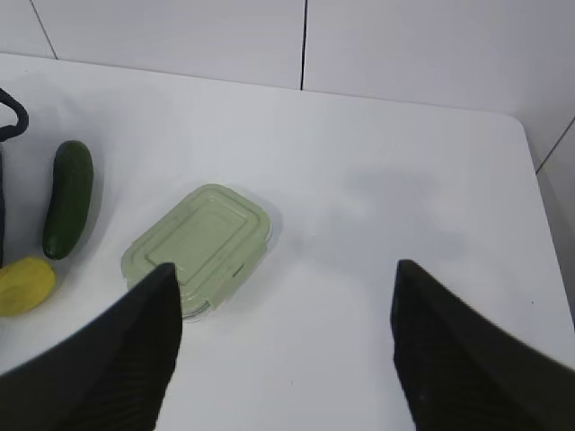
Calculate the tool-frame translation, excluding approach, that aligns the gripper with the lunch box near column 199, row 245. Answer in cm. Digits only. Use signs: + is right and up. (-7.9, -14.6)
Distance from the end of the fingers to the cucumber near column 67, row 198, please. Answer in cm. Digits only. 44.6
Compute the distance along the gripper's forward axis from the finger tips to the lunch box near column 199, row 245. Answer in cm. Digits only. 27.6
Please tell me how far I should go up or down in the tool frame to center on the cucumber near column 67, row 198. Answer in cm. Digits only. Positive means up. -13.0
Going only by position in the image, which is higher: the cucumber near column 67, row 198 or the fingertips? the cucumber near column 67, row 198
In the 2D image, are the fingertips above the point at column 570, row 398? yes
